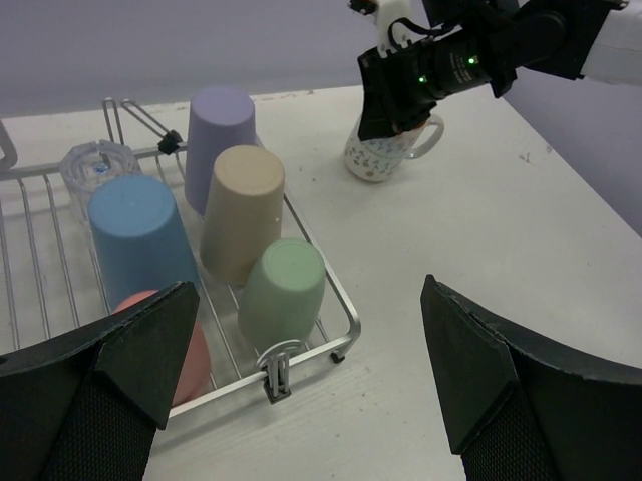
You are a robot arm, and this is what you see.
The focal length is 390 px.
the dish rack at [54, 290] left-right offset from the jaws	Left: 11 in
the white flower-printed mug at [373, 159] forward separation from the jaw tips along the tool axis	15 in
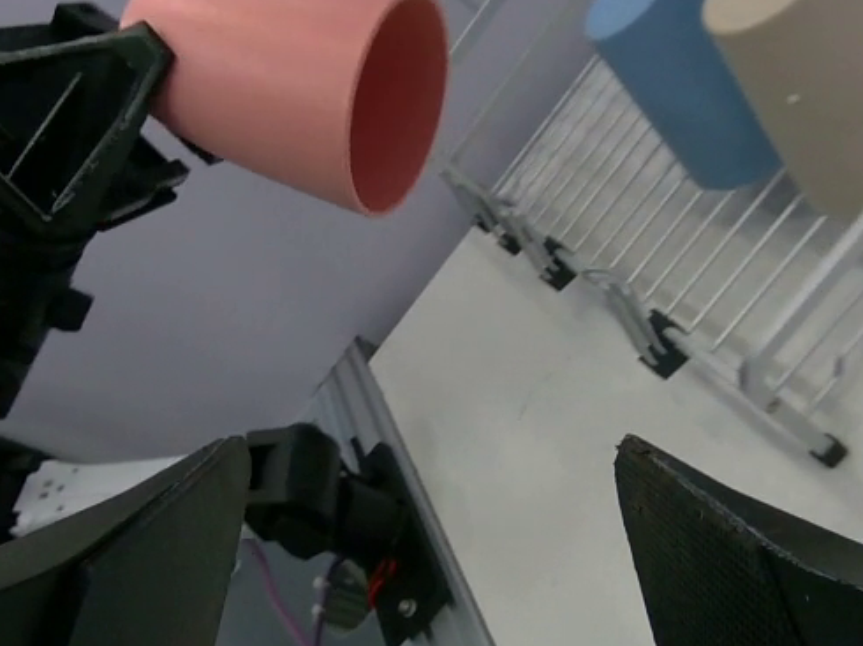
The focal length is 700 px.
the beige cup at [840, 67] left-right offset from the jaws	Right: 7 in
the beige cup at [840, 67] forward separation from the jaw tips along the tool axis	8 in
